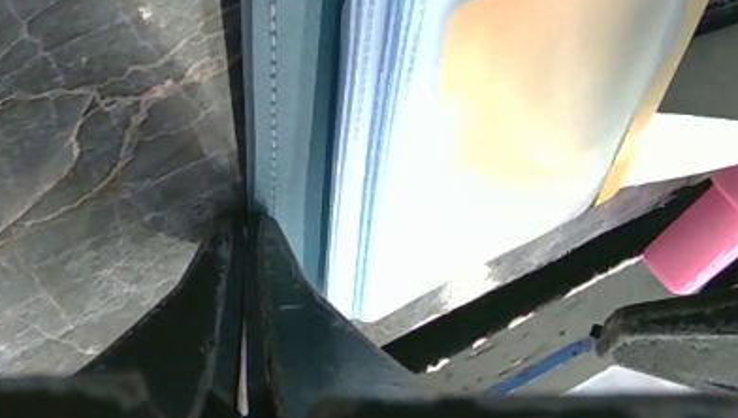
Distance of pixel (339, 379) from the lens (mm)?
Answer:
~80 millimetres
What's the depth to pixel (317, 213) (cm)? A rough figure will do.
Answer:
~15 centimetres
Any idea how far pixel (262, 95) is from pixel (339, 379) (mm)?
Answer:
~53 millimetres
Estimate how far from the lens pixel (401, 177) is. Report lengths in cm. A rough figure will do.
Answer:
~14 centimetres
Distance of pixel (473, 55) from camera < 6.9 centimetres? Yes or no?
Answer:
No
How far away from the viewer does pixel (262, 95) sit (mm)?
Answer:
~120 millimetres
